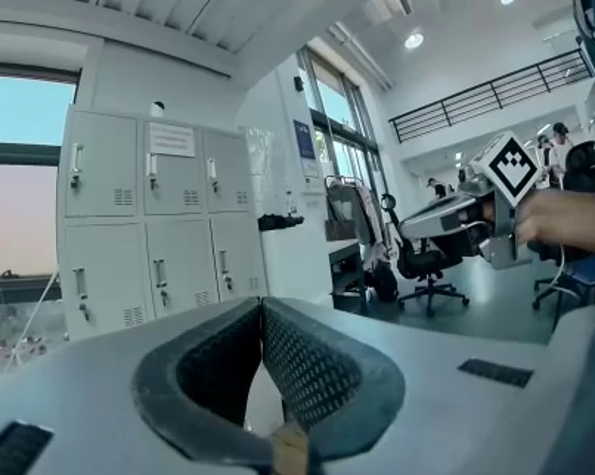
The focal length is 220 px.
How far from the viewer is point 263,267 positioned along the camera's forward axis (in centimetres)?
127.4

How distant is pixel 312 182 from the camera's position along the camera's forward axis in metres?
2.50

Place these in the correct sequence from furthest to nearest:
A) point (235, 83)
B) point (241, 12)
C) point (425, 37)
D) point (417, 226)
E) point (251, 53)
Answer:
point (425, 37)
point (235, 83)
point (251, 53)
point (241, 12)
point (417, 226)

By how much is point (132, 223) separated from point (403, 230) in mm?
879

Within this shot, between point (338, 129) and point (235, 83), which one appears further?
point (338, 129)

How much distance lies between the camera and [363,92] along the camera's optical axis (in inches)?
219.26

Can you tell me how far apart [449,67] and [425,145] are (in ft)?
7.36

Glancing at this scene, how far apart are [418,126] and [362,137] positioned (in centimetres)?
237.9

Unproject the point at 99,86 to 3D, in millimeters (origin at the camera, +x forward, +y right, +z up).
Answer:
(853, -1238, 915)

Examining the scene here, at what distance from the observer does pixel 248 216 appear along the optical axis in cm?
117.5

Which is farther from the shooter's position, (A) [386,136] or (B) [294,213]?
(A) [386,136]

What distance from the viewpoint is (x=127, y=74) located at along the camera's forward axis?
38.66 inches

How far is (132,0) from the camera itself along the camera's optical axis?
0.73m

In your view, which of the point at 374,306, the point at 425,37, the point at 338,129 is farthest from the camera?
the point at 425,37

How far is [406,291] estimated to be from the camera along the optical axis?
8.541 feet

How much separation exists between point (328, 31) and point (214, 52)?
389.9 centimetres

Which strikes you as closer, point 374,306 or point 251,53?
point 251,53

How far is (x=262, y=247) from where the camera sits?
4.123 feet

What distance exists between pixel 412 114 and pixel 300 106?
491.6 cm

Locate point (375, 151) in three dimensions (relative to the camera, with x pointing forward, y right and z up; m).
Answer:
(5.498, 2.109, 2.182)

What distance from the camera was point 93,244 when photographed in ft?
1.99

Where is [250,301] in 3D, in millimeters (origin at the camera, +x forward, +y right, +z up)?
(110, -23, -33)

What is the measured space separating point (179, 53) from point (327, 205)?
7.303 feet
